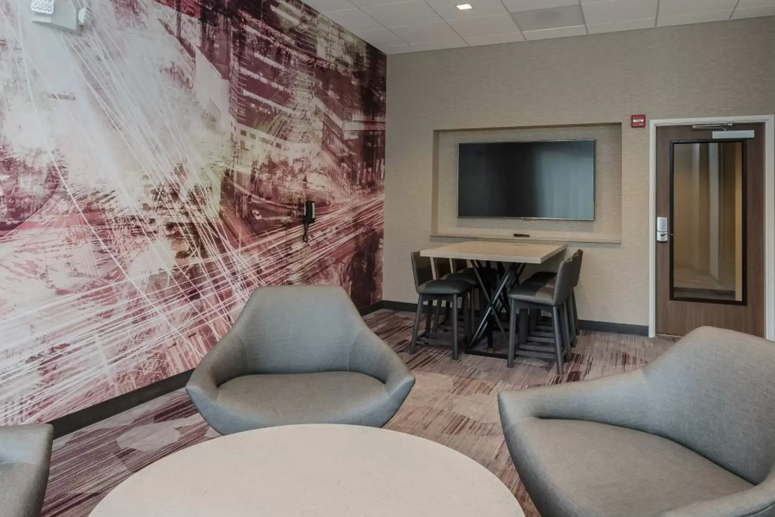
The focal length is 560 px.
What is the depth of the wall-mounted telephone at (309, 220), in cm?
509.0
